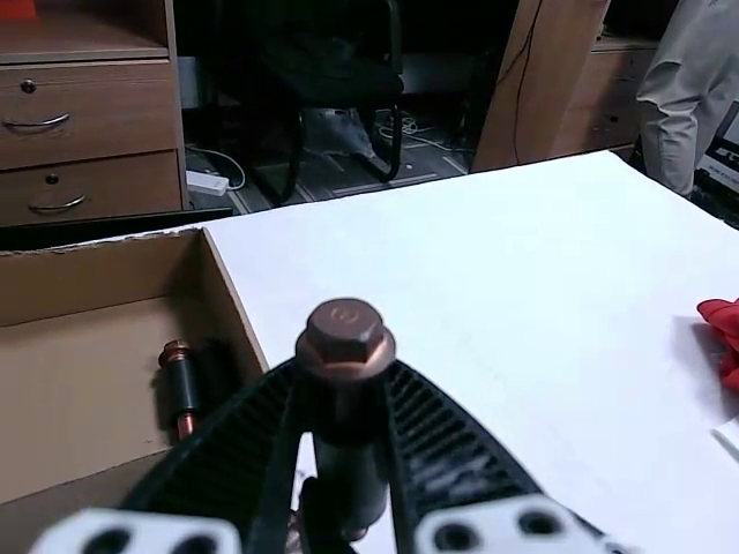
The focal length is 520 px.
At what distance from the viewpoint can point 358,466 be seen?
0.12 m

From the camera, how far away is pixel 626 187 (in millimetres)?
592

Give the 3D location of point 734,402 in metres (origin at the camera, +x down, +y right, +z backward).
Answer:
(0.085, 0.249, -0.356)

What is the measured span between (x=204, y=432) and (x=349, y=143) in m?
2.03

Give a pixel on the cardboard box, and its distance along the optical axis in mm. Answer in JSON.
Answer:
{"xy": [104, 277], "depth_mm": 323}

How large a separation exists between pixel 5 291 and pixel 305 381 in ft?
0.89

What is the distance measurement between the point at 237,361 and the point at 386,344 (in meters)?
0.20

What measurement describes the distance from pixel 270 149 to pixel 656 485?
181.5 cm

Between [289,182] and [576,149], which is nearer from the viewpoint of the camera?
[289,182]

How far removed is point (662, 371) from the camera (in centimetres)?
37.0

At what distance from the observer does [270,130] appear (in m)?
2.01

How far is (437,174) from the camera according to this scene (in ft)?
6.46

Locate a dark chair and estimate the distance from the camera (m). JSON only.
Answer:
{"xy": [335, 82], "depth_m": 1.604}

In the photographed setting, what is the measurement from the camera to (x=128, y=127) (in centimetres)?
102.8

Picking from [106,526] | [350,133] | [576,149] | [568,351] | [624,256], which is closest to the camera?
[106,526]

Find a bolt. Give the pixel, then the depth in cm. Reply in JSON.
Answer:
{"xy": [344, 337], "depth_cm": 11.1}

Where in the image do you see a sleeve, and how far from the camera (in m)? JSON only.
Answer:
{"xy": [179, 388], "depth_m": 0.280}

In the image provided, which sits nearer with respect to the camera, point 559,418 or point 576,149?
point 559,418

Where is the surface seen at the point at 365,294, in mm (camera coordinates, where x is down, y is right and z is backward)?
(13, -4, -389)

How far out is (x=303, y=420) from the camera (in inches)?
4.68

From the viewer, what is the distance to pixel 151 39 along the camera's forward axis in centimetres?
100.0
